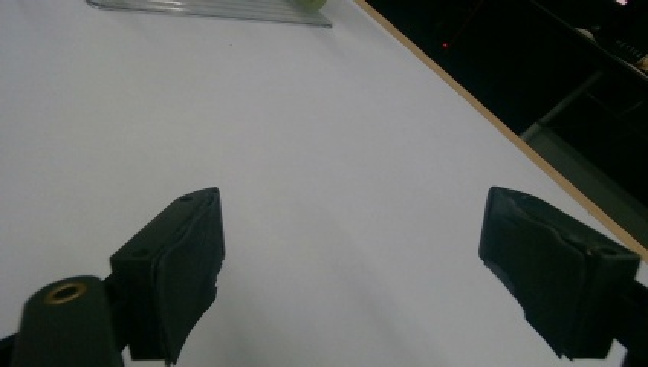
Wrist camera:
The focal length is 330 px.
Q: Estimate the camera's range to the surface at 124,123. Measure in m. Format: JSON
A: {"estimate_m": 0.182}
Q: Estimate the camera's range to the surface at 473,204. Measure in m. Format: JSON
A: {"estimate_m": 0.277}
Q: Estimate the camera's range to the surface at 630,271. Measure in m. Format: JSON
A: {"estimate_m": 0.062}
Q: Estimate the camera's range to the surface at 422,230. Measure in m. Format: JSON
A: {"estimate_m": 0.229}
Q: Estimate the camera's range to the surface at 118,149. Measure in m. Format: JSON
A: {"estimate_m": 0.169}
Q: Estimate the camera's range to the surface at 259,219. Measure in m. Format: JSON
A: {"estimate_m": 0.178}
